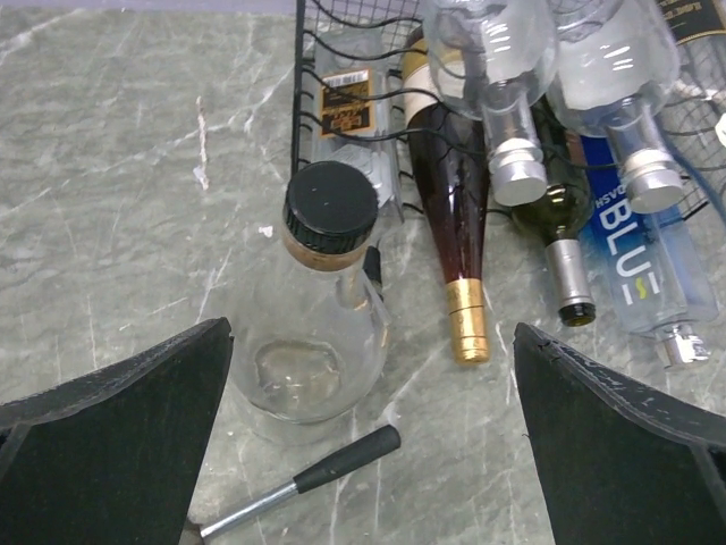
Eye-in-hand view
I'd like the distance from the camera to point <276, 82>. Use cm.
49.9 cm
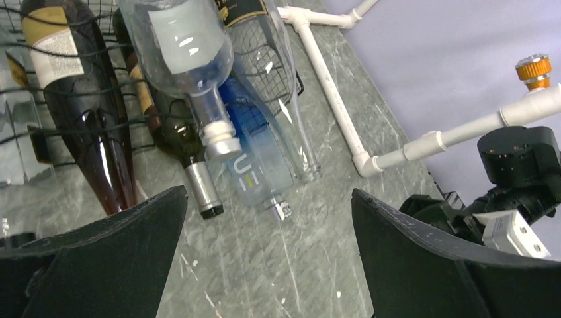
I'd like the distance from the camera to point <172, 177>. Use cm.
39.0 cm
